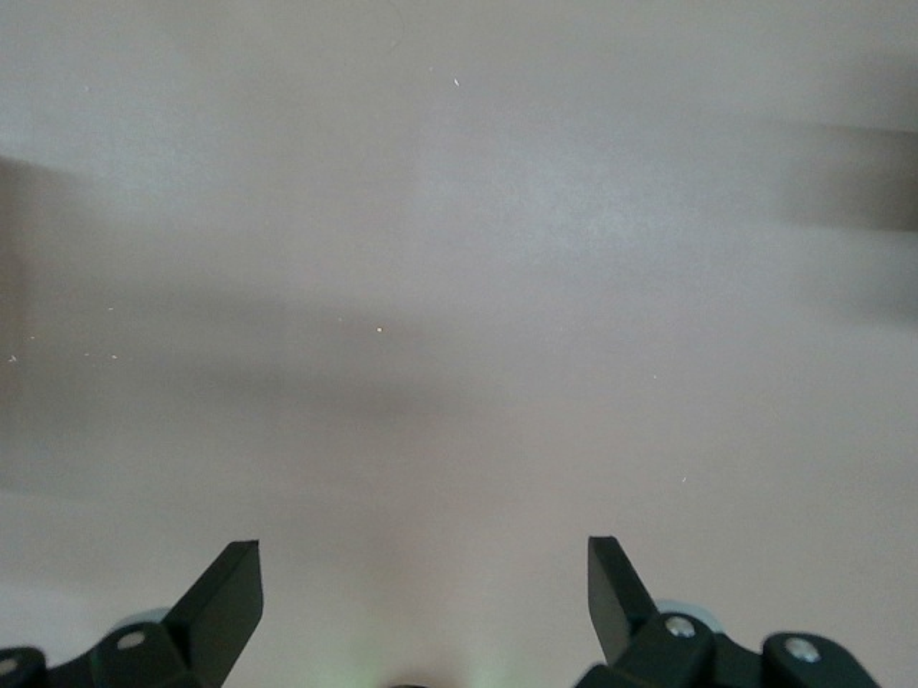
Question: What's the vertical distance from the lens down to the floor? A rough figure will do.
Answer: 24 inches

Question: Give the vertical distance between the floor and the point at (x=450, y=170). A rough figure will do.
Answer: 0 inches

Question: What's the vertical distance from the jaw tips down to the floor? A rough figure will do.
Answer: 18 inches

